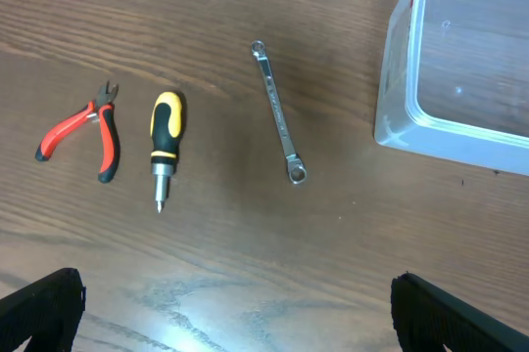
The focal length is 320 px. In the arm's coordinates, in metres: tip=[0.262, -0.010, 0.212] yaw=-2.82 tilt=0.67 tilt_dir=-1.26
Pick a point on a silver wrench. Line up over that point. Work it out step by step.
Silver wrench: at (277, 110)
Where the gripper would land: (233, 258)
Gap right in the image ≈ 0.045 m
Gap up in the image ≈ 0.153 m
Image right, in the arm's axes = (cos(yaw), sin(yaw)) = (cos(-2.82), sin(-2.82)) = (-0.949, -0.316)
Image up, in the arm's axes = (-sin(yaw), cos(yaw)) = (0.316, -0.949)
Move = gap right · image right + gap up · image up = 0.045 · (-0.949, -0.316) + 0.153 · (0.316, -0.949) = (0.006, -0.159) m
Target = tip + move = (0.262, -0.010) + (0.006, -0.159) = (0.268, -0.169) m
Length of the move = √(0.006² + (-0.159)²) = 0.159 m
Lined up before the move (within 0.02 m)? 0.159 ≥ 0.02, so no
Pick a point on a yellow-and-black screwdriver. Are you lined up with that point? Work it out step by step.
Yellow-and-black screwdriver: at (165, 132)
Where the gripper would land: (233, 258)
Gap right in the image ≈ -0.069 m
Gap up in the image ≈ 0.120 m
Image right, in the arm's axes = (cos(yaw), sin(yaw)) = (cos(-2.82), sin(-2.82)) = (-0.949, -0.316)
Image up, in the arm's axes = (-sin(yaw), cos(yaw)) = (0.316, -0.949)
Move = gap right · image right + gap up · image up = -0.069 · (-0.949, -0.316) + 0.120 · (0.316, -0.949) = (0.103, -0.092) m
Target = tip + move = (0.262, -0.010) + (0.103, -0.092) = (0.365, -0.102) m
Length of the move = √(0.103² + (-0.092)²) = 0.138 m
Lined up (within 0.02 m)? 0.138 ≥ 0.02, so no
